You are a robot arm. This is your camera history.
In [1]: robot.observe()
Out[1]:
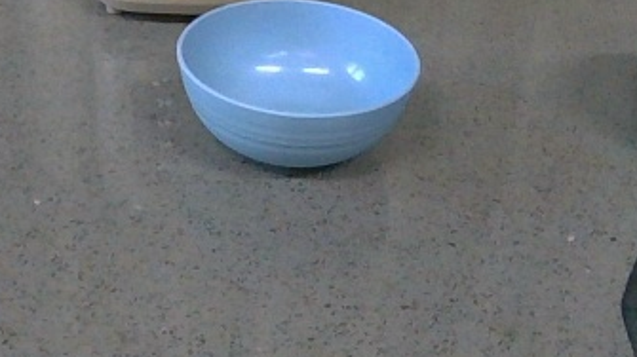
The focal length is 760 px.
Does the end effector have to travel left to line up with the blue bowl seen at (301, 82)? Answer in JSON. {"answer": false}
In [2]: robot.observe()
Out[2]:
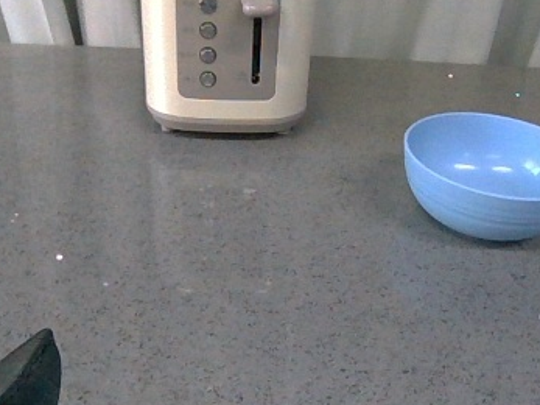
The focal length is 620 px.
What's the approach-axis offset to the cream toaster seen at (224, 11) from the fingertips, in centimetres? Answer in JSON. {"answer_cm": 44.5}
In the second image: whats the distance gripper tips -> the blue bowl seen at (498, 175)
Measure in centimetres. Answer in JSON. {"answer_cm": 44.9}
